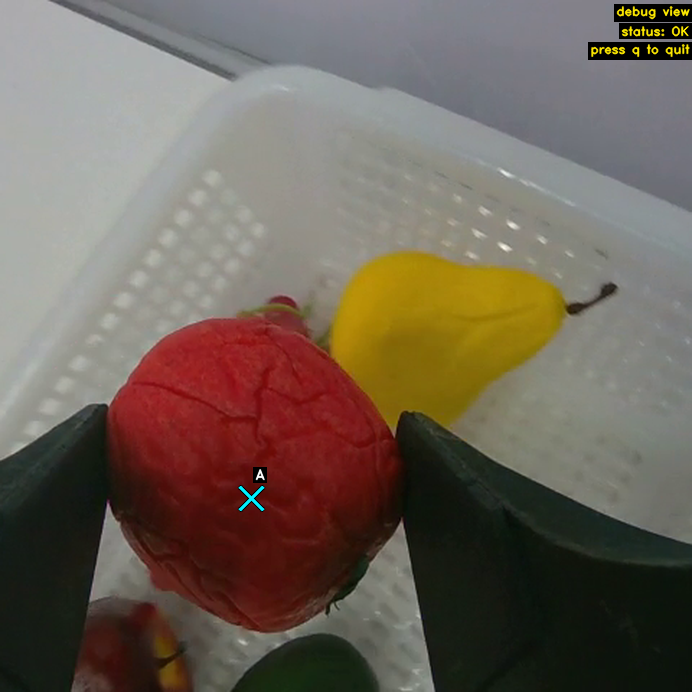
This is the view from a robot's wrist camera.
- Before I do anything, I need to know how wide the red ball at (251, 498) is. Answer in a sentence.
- It measures about 58 millimeters.
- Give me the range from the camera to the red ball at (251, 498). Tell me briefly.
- Roughly 115 millimeters from the viewpoint.
